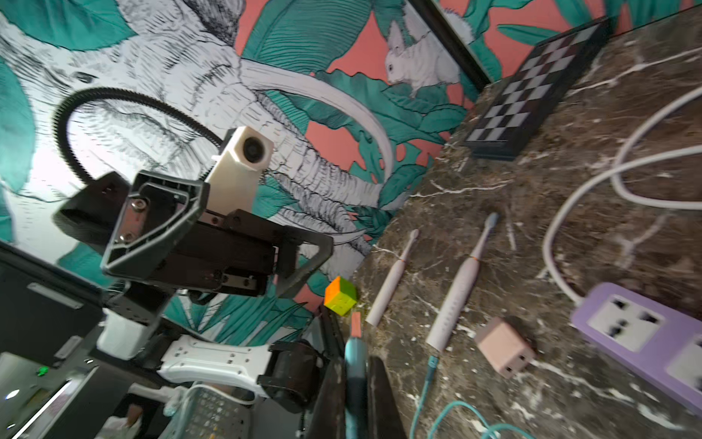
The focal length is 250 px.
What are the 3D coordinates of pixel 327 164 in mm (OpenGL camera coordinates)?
(-62, 136, -680)

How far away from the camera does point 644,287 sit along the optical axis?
0.746 ft

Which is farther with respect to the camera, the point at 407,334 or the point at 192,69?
the point at 192,69

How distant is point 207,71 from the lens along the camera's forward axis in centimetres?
56.4

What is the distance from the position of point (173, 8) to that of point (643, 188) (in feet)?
2.66

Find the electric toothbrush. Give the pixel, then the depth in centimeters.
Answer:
(460, 282), 36.7 centimeters

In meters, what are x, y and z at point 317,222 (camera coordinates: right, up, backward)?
(-0.094, -0.010, -0.708)

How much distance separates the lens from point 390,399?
7.1 centimetres

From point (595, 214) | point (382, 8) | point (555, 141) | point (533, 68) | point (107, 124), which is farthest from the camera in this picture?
point (382, 8)

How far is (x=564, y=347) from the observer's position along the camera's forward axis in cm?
25.0

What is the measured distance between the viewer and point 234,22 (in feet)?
1.83

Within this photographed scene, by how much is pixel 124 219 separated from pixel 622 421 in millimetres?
386

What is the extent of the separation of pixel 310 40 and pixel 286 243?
0.55 meters

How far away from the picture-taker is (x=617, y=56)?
402mm

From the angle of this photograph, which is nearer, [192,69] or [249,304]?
[192,69]

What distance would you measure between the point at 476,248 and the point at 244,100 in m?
0.57

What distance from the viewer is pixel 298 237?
0.23 metres

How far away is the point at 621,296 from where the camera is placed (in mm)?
214
